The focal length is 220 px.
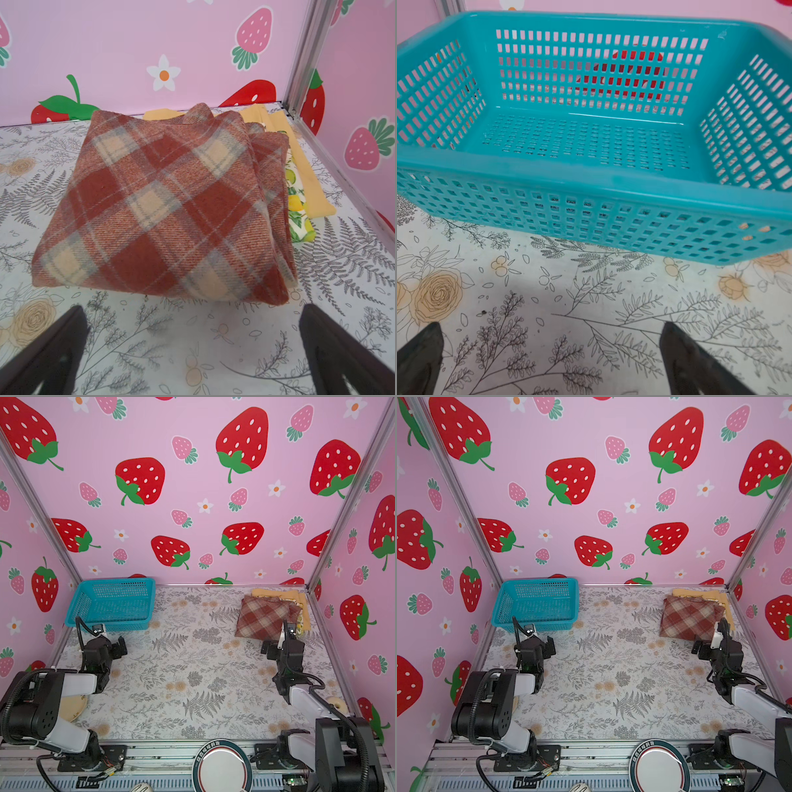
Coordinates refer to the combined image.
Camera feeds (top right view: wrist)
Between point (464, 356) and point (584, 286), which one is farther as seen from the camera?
point (584, 286)

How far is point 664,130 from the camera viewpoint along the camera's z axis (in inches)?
12.77

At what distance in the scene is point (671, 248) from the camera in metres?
0.179

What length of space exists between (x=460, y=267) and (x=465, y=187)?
77 millimetres

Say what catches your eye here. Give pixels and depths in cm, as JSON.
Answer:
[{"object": "teal basket", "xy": [519, 171], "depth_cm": 9.8}]

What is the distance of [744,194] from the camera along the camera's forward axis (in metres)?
0.105

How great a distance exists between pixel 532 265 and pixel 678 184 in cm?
13.0

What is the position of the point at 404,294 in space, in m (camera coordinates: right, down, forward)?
(-0.150, 0.072, 0.147)

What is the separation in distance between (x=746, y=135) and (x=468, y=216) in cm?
26.0

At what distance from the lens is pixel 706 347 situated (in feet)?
0.540

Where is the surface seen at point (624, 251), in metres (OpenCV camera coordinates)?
(0.025, 0.045, 0.202)

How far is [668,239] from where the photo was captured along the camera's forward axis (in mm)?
165

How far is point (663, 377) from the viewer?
148 mm

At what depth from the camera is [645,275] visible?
0.190 meters

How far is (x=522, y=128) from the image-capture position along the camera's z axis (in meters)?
0.295

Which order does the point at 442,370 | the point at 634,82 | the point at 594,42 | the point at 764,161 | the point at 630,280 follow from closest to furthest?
the point at 442,370, the point at 630,280, the point at 764,161, the point at 594,42, the point at 634,82

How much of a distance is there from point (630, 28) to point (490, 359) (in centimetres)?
33.0

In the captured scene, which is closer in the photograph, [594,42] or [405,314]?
[405,314]
